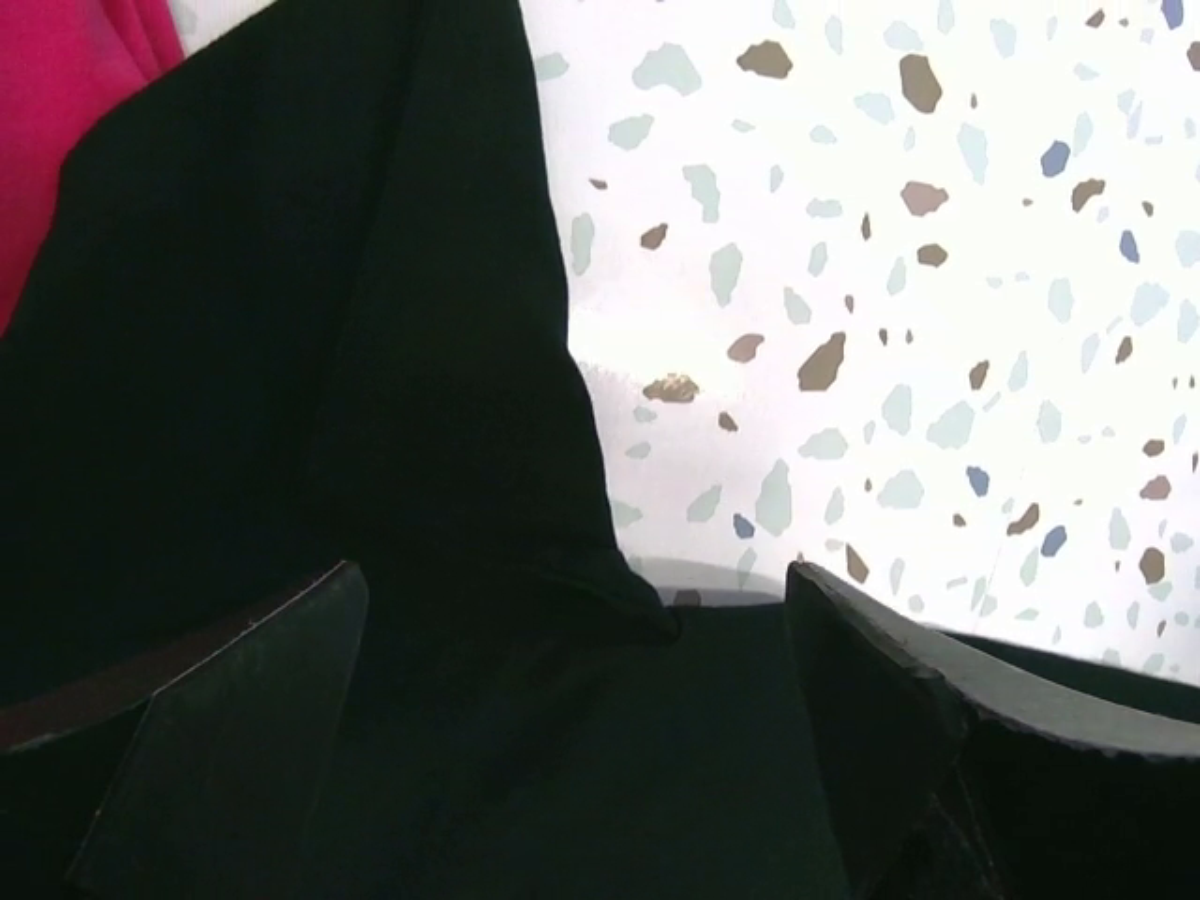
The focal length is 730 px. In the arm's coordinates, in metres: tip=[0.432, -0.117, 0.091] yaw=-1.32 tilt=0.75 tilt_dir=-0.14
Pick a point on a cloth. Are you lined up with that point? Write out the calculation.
Cloth: pixel (77, 57)
Where the gripper would land if it went straight down: (500, 504)
Offset right in the image ≈ -0.089 m
Offset up in the image ≈ 0.103 m
Image right, in the arm's axes = (cos(yaw), sin(yaw)) = (cos(-1.32), sin(-1.32)) = (0.248, -0.969)
Image up, in the arm's axes = (-sin(yaw), cos(yaw)) = (0.969, 0.248)
Move = offset right · image right + offset up · image up = -0.089 · (0.248, -0.969) + 0.103 · (0.969, 0.248) = (0.078, 0.112) m
Target = tip + move = (0.432, -0.117) + (0.078, 0.112) = (0.510, -0.005) m
Distance to move = √(0.078² + 0.112²) = 0.136 m
Lined up (within 0.02 m)? 0.136 ≥ 0.02, so no
